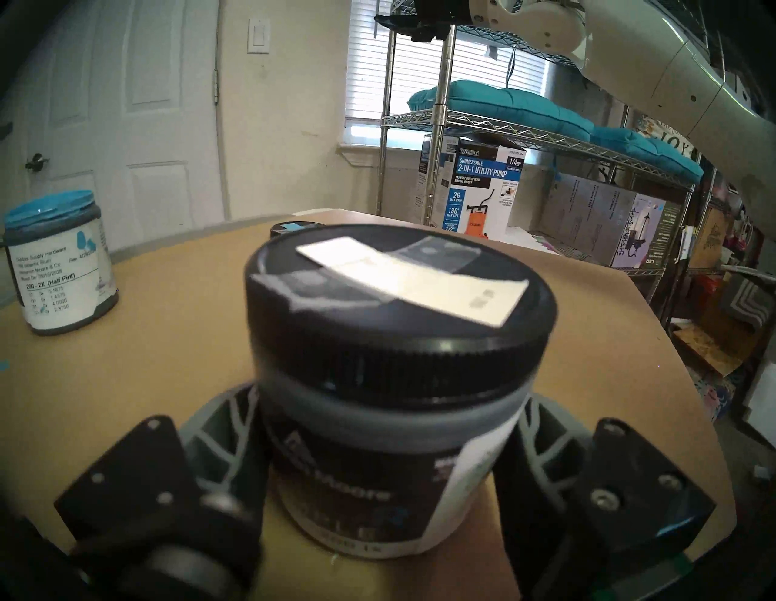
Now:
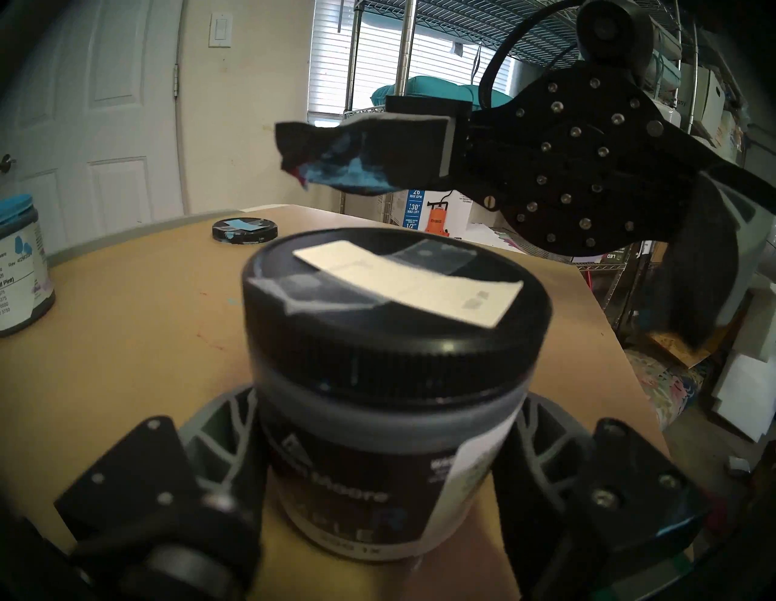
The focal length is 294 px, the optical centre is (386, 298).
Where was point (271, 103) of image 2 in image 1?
[309, 109]
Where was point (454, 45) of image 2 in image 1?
[488, 49]
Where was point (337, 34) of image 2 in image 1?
[374, 40]
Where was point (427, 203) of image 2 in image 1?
[467, 206]
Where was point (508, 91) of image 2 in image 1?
[544, 93]
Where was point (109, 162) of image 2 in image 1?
[150, 166]
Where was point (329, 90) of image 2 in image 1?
[366, 95]
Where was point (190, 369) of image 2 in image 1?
hidden
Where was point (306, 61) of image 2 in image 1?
[343, 67]
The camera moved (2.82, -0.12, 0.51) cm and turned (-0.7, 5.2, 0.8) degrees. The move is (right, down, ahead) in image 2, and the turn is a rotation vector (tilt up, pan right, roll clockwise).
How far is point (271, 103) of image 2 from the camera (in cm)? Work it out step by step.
In image 1: (309, 109)
Lens distortion: too large to triangulate
Estimated depth: about 87.3 cm
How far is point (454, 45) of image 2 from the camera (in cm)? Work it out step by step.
In image 1: (488, 49)
Lens distortion: too large to triangulate
Estimated depth: about 101.5 cm
